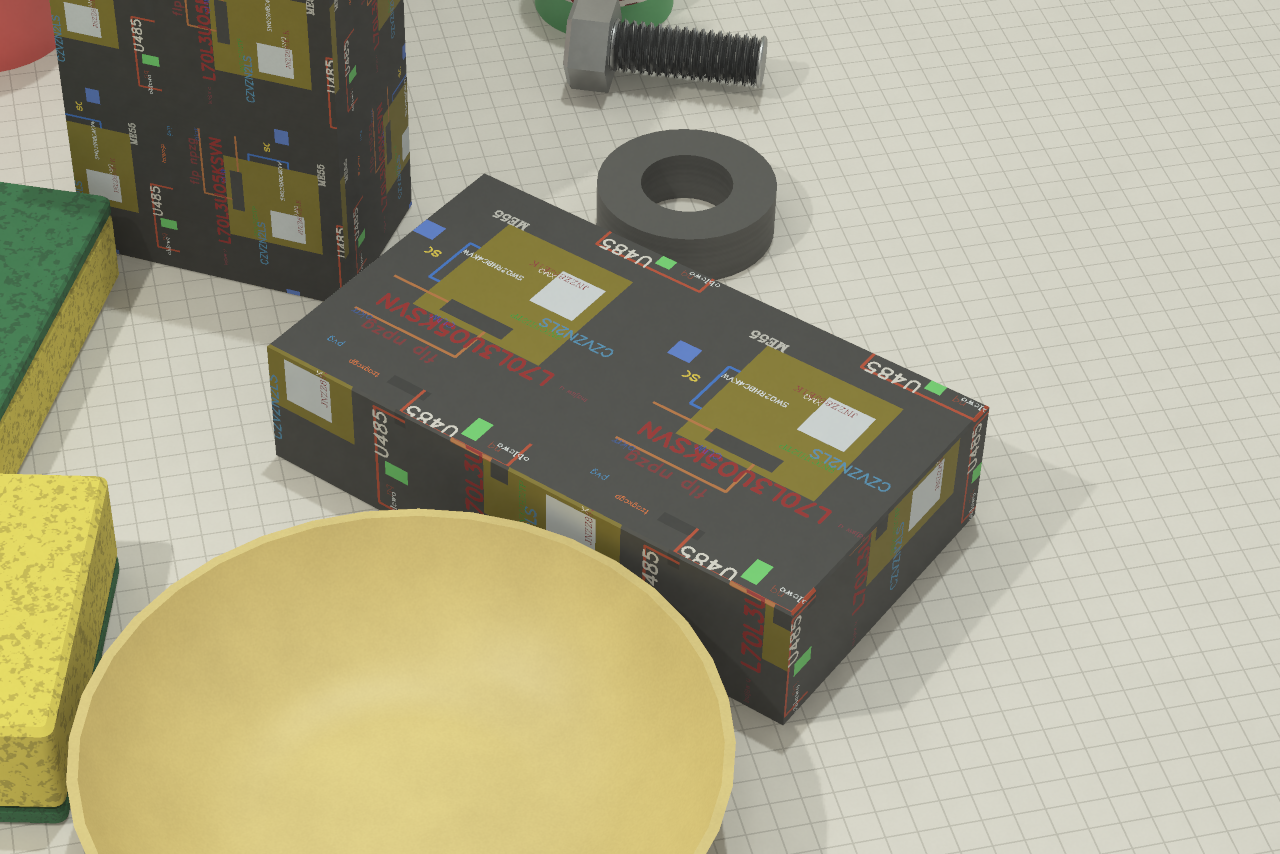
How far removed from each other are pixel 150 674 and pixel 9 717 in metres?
0.045

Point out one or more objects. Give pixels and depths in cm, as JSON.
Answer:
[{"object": "bolt", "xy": [652, 50], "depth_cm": 105.9}]

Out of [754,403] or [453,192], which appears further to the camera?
[453,192]

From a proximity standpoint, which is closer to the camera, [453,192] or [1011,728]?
[1011,728]

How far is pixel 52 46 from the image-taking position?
1082 millimetres

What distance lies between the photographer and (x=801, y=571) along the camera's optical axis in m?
0.823

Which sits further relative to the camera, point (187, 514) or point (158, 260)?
point (158, 260)

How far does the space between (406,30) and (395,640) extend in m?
0.329

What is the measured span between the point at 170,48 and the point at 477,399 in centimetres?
16.0

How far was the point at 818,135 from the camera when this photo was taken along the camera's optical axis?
105.5cm

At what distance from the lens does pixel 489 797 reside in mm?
815

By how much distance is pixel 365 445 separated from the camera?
2.918ft

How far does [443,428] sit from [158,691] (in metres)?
0.117

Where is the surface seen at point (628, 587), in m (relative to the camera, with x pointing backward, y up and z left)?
(-0.832, -0.046, 0.003)

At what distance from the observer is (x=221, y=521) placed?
90.1 centimetres

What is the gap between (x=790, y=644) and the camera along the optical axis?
0.819m

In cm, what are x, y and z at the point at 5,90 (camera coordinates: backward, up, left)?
(-106.5, 12.4, 23.3)

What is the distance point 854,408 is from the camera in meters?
0.875
